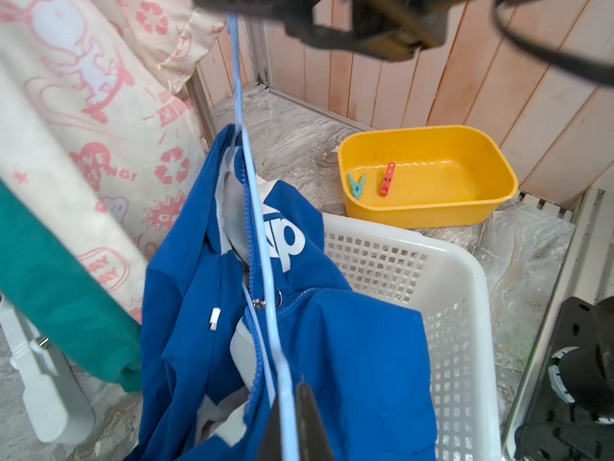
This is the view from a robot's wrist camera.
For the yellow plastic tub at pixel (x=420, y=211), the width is 17.0 centimeters.
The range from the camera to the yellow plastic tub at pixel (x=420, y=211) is 38.4 centimeters.
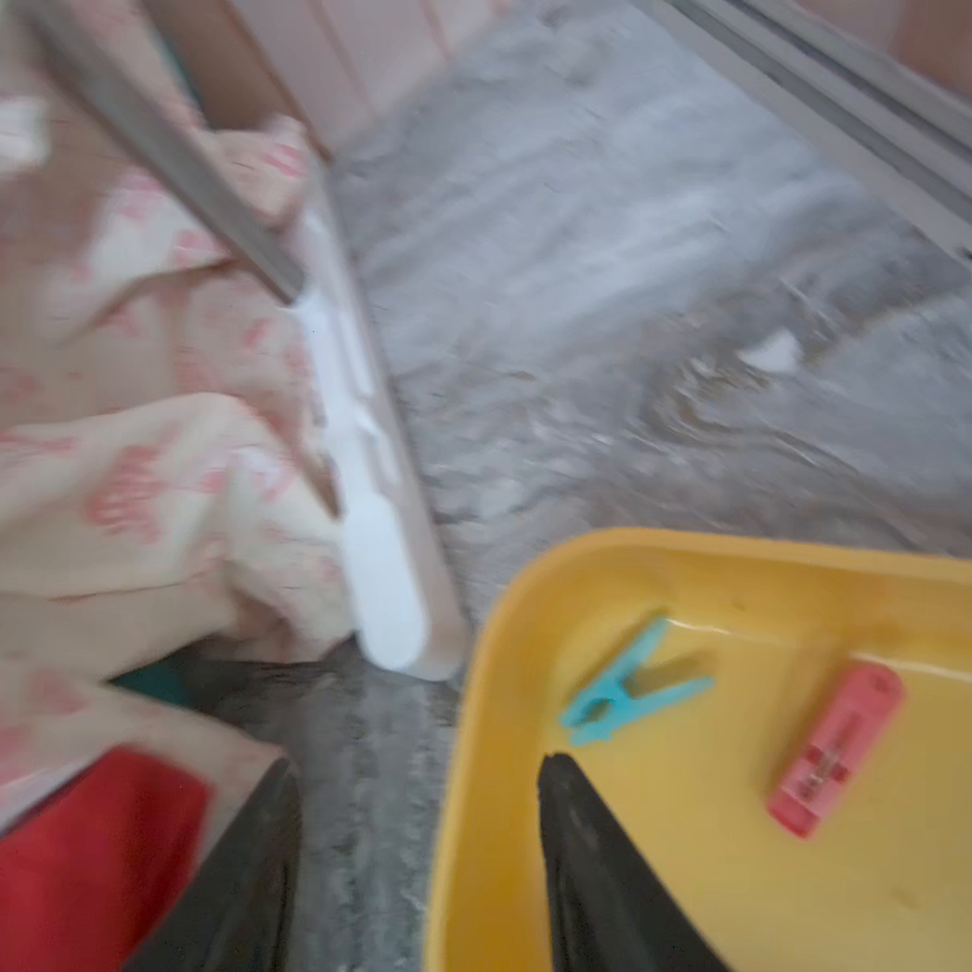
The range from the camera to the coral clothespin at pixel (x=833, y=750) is 18.0 centimeters.
